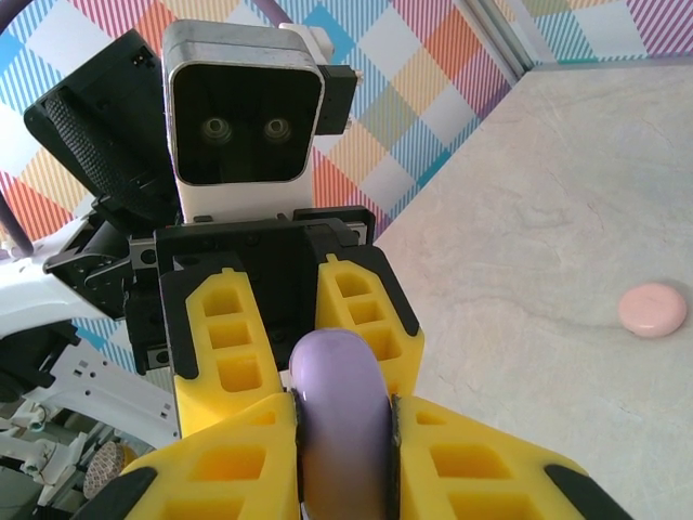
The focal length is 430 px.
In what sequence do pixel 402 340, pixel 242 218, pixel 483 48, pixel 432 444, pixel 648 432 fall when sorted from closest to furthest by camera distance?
1. pixel 432 444
2. pixel 402 340
3. pixel 242 218
4. pixel 648 432
5. pixel 483 48

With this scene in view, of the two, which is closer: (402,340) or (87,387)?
(402,340)

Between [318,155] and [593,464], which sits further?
[318,155]

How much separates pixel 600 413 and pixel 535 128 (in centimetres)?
44.6

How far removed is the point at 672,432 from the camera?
31.4 centimetres

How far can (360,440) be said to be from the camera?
0.258 feet

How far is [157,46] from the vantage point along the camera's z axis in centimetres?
64.1

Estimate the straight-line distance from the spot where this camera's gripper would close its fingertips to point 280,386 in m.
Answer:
0.026

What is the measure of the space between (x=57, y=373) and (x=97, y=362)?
0.044 metres

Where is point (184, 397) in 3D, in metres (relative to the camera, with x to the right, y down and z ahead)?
(-0.039, 0.033, 0.104)

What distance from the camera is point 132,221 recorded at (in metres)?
0.233

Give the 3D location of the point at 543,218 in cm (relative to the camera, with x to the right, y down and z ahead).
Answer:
(25.2, -5.4, 52.9)

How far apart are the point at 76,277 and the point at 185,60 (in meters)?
0.196

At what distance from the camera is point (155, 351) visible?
0.164m

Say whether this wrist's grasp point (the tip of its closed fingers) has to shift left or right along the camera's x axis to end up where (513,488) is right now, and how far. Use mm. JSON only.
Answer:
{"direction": "right", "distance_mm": 21}

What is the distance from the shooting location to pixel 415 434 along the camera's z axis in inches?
2.80

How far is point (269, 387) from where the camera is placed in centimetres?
11.0

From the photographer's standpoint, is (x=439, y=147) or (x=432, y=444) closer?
(x=432, y=444)

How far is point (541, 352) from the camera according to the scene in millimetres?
426

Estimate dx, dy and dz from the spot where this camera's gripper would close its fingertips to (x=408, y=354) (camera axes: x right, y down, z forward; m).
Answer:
(0.018, -0.008, 0.032)

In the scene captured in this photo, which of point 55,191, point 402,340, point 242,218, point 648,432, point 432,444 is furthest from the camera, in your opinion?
point 55,191

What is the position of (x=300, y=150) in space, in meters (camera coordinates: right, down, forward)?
(-0.013, -0.036, 0.136)

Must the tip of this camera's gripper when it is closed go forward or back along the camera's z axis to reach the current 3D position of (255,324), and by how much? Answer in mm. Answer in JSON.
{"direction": "forward", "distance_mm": 29}

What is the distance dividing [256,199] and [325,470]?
0.345 feet

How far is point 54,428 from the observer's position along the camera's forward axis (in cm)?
128.6

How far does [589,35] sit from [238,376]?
747 mm

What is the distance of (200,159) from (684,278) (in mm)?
423
